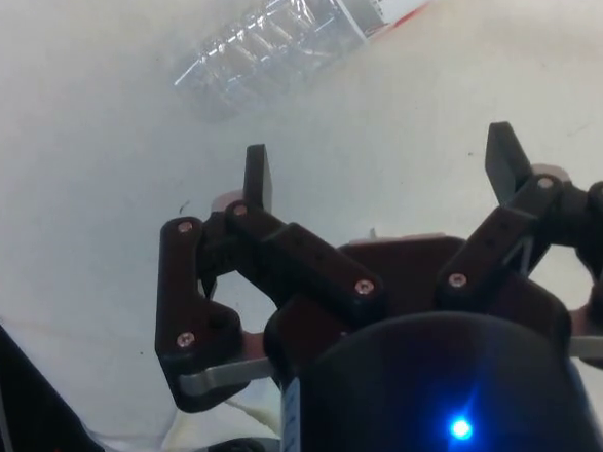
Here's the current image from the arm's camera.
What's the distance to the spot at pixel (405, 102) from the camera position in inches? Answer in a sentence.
I'd say 17.1 in.
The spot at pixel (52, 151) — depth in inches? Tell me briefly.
18.4 in from the camera.
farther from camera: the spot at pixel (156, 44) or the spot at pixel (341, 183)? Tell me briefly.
The spot at pixel (341, 183).
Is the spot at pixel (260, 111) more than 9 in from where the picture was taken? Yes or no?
yes
